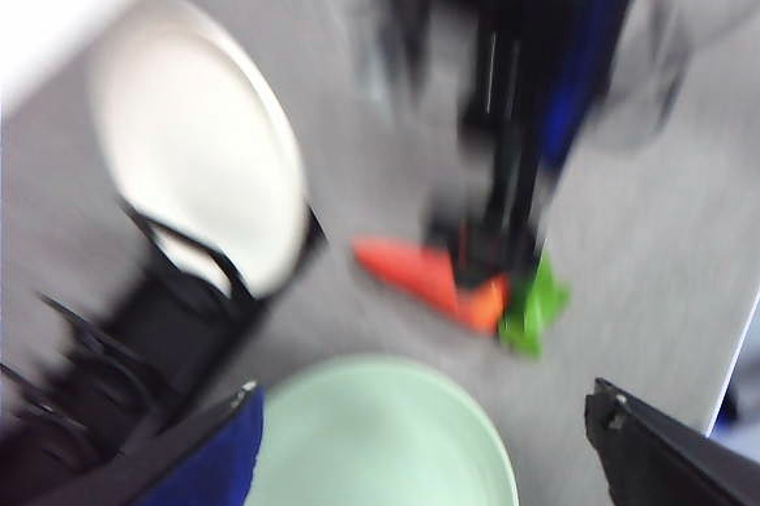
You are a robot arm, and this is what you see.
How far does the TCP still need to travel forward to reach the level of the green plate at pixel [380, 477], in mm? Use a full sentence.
Looking down the gripper's axis, the fingertips are behind the green plate at pixel [380, 477] by 206 mm.

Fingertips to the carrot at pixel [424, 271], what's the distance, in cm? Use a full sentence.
The carrot at pixel [424, 271] lies roughly 30.8 cm from the fingertips.

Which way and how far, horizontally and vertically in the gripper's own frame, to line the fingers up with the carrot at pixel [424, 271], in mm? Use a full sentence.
The gripper should go 2 mm to the left and 75 mm down.

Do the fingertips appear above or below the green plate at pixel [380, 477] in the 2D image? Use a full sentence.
The fingertips appear above the green plate at pixel [380, 477] in the 2D image.

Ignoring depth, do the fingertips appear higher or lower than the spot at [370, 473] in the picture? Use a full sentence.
The fingertips are higher in the picture.

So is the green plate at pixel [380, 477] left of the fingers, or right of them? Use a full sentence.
Relative to my fingers, the green plate at pixel [380, 477] is on my left.

